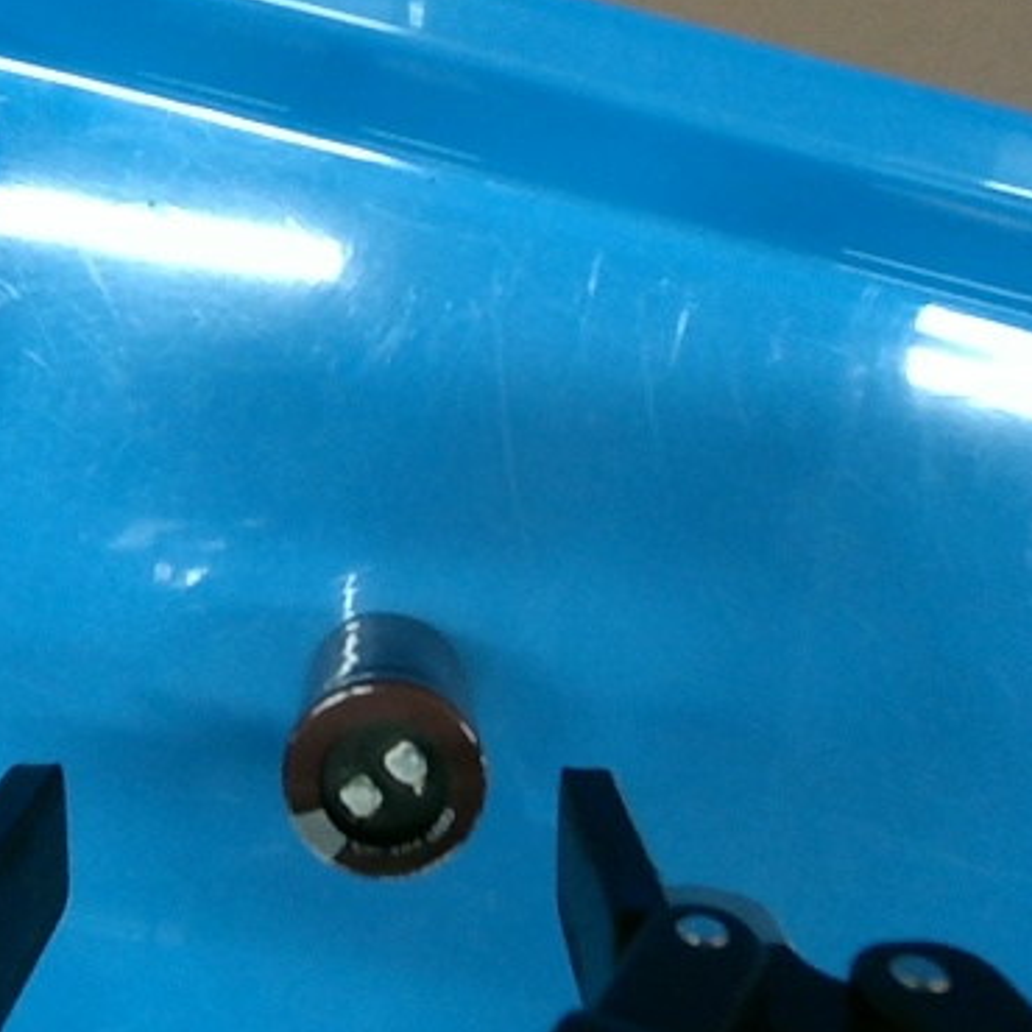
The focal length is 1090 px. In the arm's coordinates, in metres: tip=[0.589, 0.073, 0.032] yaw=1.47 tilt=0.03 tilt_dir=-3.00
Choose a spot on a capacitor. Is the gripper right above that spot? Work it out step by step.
Capacitor: at (383, 765)
Where the gripper would land: (309, 850)
Offset right in the image: about 0.011 m
Offset up in the image: about 0.016 m
Image right, in the arm's axes = (cos(yaw), sin(yaw)) = (cos(1.47), sin(1.47)) = (0.101, 0.995)
Image up, in the arm's axes = (-sin(yaw), cos(yaw)) = (-0.995, 0.101)
Move = offset right * image right + offset up * image up = 0.011 * (0.101, 0.995) + 0.016 * (-0.995, 0.101) = (-0.015, 0.013) m
Target = tip + move = (0.589, 0.073) + (-0.015, 0.013) = (0.574, 0.086) m
Length of the move = sqrt((-0.015)^2 + 0.013^2) = 0.01985 m
Lined up (within 0.02 m)? 0.01985 < 0.02, so yes
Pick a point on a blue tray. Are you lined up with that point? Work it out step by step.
Blue tray: at (140, 283)
Where the gripper would land: (309, 850)
Offset right in the image: about -0.030 m
Offset up in the image: about 0.089 m
Image right, in the arm's axes = (cos(yaw), sin(yaw)) = (cos(1.47), sin(1.47)) = (0.101, 0.995)
Image up, in the arm's axes = (-sin(yaw), cos(yaw)) = (-0.995, 0.101)
Move = offset right * image right + offset up * image up = -0.030 * (0.101, 0.995) + 0.089 * (-0.995, 0.101) = (-0.092, -0.021) m
Target = tip + move = (0.589, 0.073) + (-0.092, -0.021) = (0.497, 0.052) m
Length of the move = sqrt((-0.092)^2 + (-0.021)^2) = 0.094 m
Lined up (within 0.02 m)? 0.094 >= 0.02, so no
